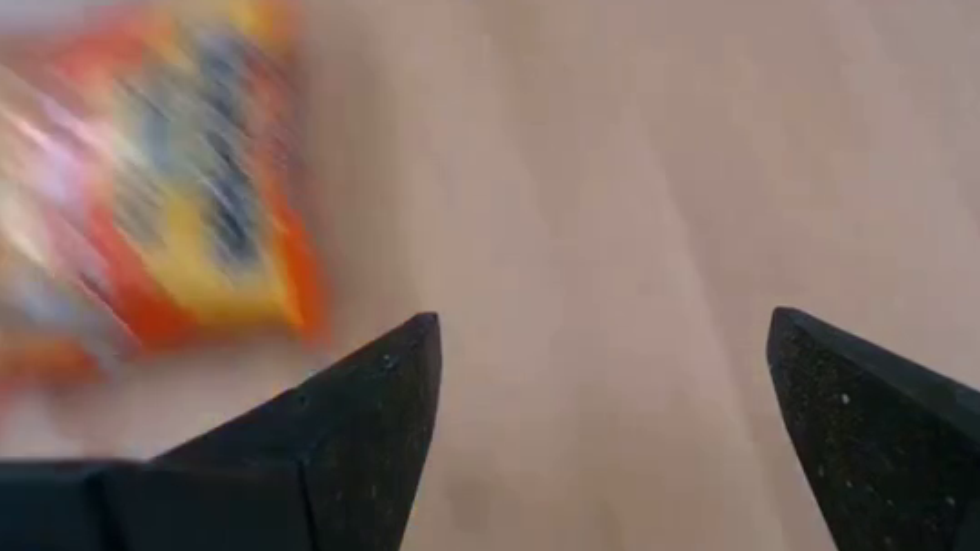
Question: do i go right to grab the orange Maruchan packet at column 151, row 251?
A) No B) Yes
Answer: A)

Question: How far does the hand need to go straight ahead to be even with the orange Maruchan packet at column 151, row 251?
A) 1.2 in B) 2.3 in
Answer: B)

